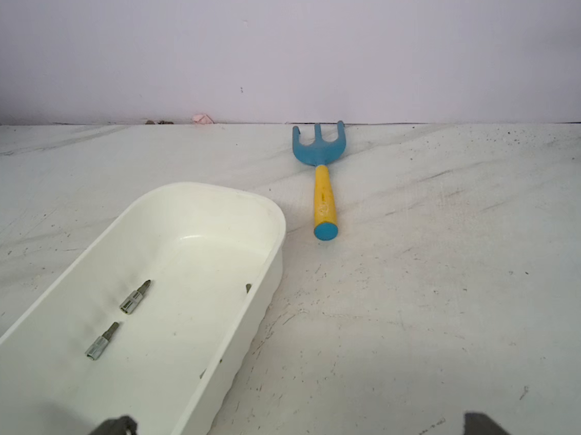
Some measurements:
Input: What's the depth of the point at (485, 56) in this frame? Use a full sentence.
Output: The distance between the lens and the point at (485, 56) is 17 inches.
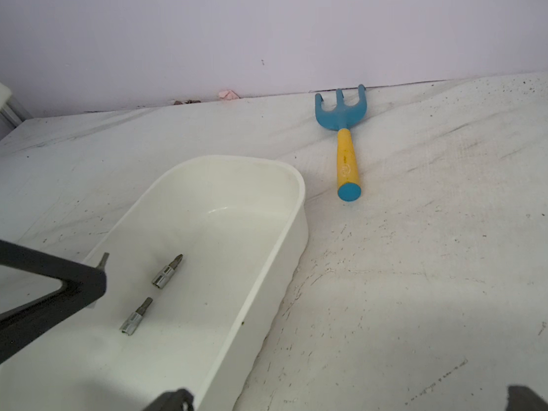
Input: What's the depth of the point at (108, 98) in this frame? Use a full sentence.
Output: The distance between the lens and the point at (108, 98) is 27 inches.
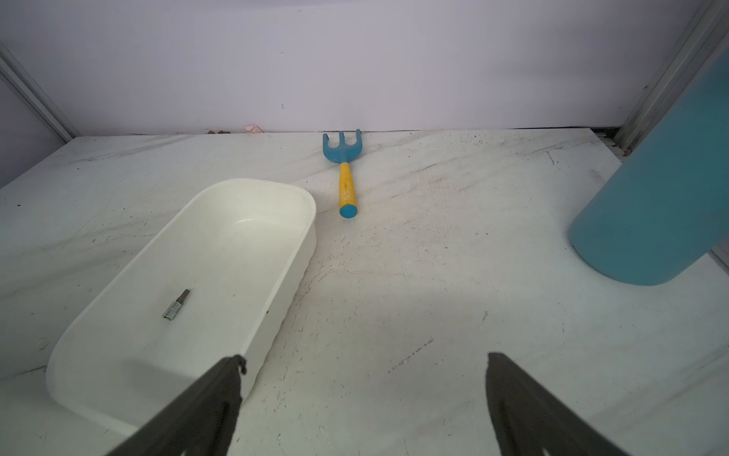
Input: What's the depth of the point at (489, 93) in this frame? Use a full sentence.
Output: The distance between the lens and the point at (489, 93) is 18 inches.
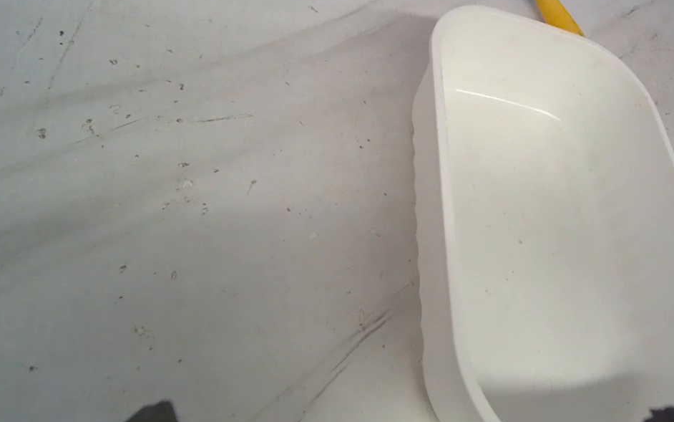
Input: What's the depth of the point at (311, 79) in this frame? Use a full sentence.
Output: The distance between the lens and the point at (311, 79) is 12 inches.
